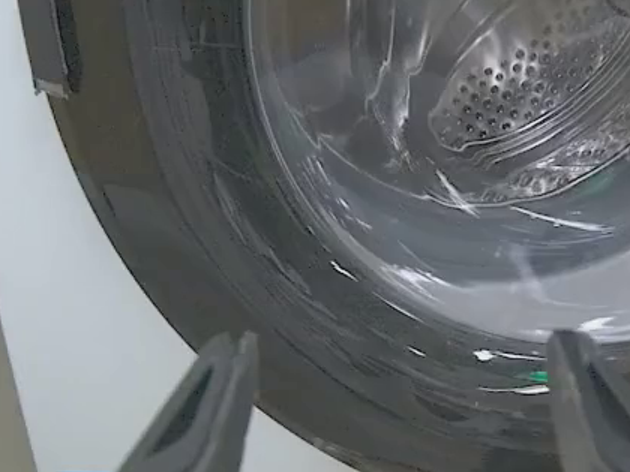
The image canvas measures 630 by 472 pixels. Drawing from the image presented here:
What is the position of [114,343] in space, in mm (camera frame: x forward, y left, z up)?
(499, 130, -72)

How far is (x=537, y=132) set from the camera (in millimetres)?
468

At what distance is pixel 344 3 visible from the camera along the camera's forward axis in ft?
1.413

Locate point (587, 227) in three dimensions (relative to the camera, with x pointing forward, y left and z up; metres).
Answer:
(0.473, -0.180, 0.006)

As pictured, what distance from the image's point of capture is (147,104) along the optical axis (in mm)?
397

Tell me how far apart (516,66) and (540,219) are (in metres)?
0.103

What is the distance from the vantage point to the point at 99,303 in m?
0.484

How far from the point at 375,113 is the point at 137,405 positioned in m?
0.259

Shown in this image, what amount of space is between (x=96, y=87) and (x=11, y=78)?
0.059 m

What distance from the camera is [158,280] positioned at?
17.11 inches

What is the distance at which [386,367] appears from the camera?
0.452 meters

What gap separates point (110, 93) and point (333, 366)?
0.196 metres

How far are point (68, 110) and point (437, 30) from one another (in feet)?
0.687

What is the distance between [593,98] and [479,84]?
7.3 cm

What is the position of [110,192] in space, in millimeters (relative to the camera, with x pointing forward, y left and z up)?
(411, 107, 21)

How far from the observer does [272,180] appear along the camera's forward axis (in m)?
0.442

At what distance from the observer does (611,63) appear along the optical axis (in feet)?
1.455

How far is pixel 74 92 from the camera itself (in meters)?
0.387

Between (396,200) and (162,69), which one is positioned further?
(396,200)
